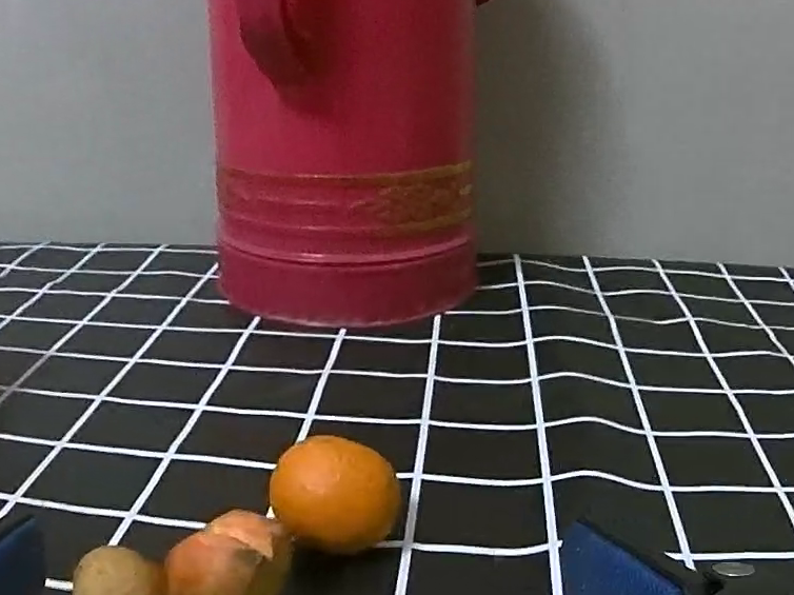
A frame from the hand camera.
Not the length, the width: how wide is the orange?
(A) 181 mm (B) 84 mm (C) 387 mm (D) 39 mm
D
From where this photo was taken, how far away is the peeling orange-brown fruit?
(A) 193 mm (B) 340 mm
A
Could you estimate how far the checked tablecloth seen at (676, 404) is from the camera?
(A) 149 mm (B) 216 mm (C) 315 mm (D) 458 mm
C
